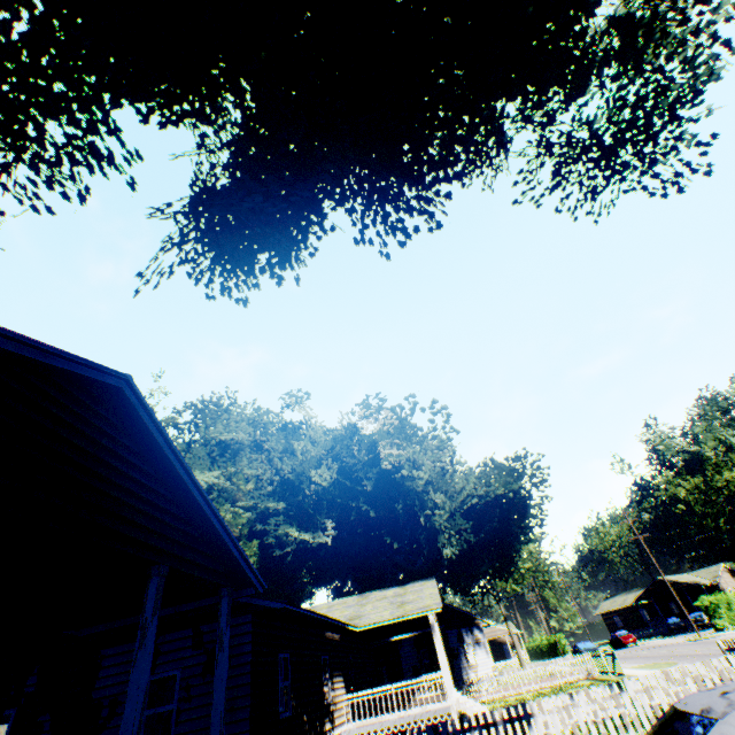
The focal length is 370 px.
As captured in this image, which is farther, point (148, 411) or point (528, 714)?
point (528, 714)

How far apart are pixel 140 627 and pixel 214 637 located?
20.8ft

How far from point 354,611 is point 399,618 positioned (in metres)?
3.71

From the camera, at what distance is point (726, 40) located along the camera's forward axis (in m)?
11.6

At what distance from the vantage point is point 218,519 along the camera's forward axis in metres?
7.61

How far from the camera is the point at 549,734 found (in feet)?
27.8

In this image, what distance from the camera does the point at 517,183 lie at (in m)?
12.7

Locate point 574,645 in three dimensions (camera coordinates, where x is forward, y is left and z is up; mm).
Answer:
(36656, -20676, -27779)

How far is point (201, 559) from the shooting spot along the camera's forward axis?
762 cm

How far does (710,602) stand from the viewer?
35.9 meters

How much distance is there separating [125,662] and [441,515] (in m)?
18.1

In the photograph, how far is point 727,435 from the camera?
66.8m

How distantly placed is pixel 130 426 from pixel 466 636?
37189 millimetres

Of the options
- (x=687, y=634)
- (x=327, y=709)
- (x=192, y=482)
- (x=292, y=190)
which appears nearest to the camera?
(x=192, y=482)

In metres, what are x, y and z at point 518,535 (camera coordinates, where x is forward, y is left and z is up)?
(26.36, -10.83, -12.07)

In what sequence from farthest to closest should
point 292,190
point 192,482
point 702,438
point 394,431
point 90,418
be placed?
point 702,438, point 394,431, point 292,190, point 192,482, point 90,418

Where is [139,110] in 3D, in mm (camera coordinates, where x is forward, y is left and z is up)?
(11508, 7138, 8037)

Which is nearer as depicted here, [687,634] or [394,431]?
[394,431]

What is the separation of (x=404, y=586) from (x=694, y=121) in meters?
26.1

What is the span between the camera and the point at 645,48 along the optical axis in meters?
9.17

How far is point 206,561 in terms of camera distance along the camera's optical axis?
7.77m

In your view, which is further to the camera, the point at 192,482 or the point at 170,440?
the point at 192,482

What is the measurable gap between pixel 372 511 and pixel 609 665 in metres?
16.6
